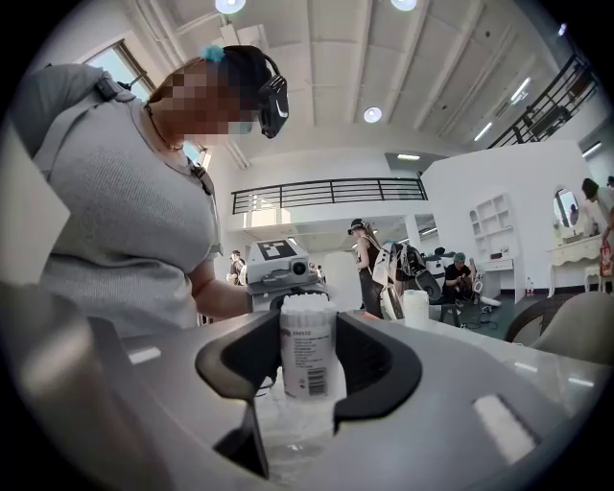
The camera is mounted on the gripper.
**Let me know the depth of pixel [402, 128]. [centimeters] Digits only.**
433.5

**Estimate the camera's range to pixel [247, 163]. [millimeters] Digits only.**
4265

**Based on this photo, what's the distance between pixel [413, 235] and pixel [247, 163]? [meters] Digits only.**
5.630

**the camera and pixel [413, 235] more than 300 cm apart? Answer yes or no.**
yes

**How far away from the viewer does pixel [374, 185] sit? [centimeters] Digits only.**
404.1

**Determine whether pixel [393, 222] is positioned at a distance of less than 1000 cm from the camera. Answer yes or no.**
yes

